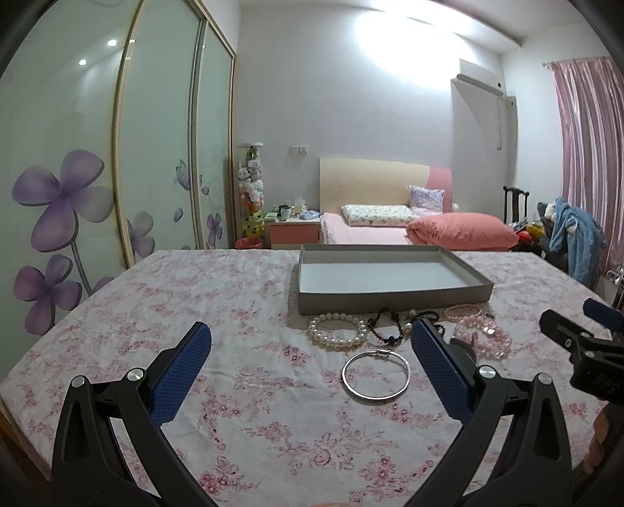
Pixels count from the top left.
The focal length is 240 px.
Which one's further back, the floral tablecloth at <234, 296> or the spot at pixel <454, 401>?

The floral tablecloth at <234, 296>.

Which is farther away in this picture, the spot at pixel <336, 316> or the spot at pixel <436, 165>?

The spot at pixel <436, 165>.

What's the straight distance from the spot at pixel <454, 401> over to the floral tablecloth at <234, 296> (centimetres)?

34.5 cm.

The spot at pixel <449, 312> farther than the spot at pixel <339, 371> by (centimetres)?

8.8 cm.

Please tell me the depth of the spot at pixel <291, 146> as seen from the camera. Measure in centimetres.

221.3 cm.

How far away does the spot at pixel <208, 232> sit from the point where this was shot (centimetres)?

173.4 cm.

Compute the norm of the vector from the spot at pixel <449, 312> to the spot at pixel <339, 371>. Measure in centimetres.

20.2 cm.

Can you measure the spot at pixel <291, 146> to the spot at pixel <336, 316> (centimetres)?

222.9 cm.

